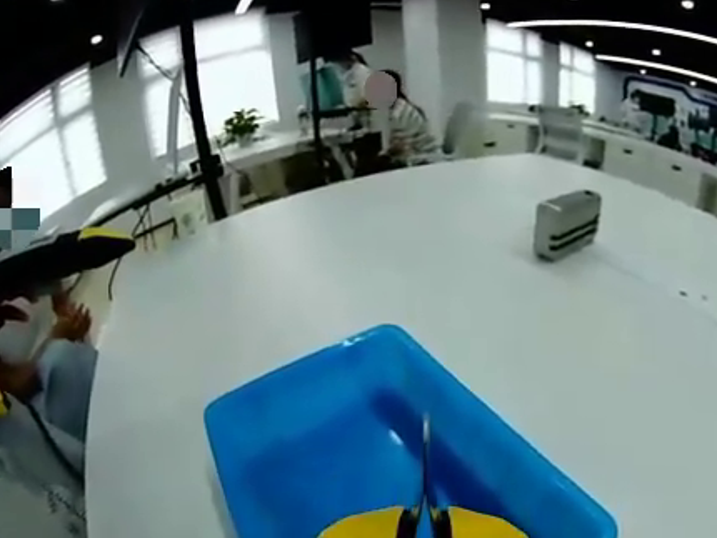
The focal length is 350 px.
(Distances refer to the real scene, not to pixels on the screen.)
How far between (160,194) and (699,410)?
0.846m

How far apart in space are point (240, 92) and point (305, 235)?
4023mm

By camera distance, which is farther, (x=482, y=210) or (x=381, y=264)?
(x=482, y=210)

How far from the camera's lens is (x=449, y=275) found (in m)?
0.351

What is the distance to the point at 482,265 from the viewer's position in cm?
36.4

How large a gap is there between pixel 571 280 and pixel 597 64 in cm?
760.5

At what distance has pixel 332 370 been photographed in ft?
0.635

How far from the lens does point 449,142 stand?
208.5cm

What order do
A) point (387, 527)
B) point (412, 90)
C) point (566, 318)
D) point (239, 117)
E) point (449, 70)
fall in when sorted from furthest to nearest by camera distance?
point (412, 90) > point (449, 70) > point (239, 117) > point (566, 318) > point (387, 527)

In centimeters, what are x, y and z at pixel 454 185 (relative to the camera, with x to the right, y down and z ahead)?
(18.4, -17.1, 67.3)

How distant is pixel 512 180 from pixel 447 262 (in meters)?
0.426

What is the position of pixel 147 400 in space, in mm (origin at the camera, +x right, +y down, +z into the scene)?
(-188, 100, 250)

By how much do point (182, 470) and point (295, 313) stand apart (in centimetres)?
17.7

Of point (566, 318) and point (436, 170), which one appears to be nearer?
point (566, 318)

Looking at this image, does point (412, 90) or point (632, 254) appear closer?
point (632, 254)

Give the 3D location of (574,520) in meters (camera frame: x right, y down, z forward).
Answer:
(0.078, 0.092, 0.087)

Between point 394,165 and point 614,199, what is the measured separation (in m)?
1.713

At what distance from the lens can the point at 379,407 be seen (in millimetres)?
206

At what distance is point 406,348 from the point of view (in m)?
0.187

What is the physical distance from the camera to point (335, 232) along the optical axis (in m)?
0.505

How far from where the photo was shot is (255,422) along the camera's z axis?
17.8cm

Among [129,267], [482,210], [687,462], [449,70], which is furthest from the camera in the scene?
[449,70]

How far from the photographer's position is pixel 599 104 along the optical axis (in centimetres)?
524.8
